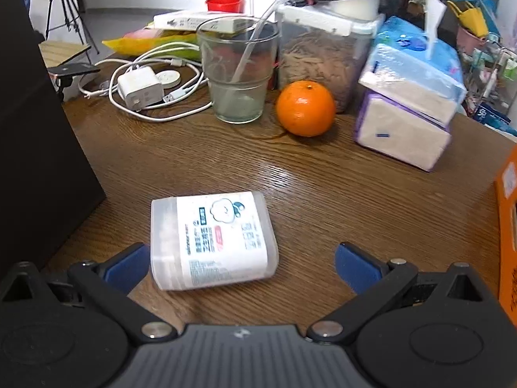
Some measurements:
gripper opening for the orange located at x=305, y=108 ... 65mm
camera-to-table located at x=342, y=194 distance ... 265mm
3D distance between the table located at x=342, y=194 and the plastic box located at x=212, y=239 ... 141mm
